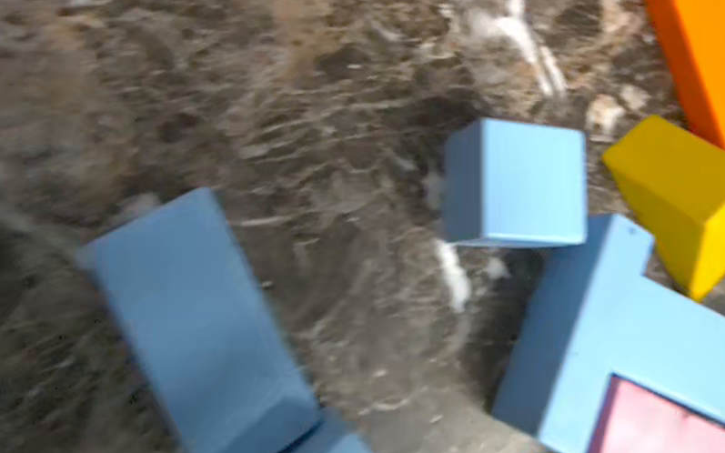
Q1. What is the depth value of the blue blocks at pixel (x=197, y=331), in inches? Number only.
A1. 5.9

Q2. What's the range from the camera to point (x=577, y=437), in inches? Number only.
A2. 6.1

Q3. What's the depth of point (x=218, y=65) in this frame, in inches? Number only.
A3. 6.6

Q4. How far from the blue blocks at pixel (x=197, y=331) is point (x=218, y=65), in inches? Number only.
A4. 2.6

Q5. Point (x=567, y=171) is how far from the camera, in inches? Number only.
A5. 6.2

Q6. Roughly how far is point (x=239, y=282) from point (x=567, y=171) in the actual scene, in inches? Number only.
A6. 3.4

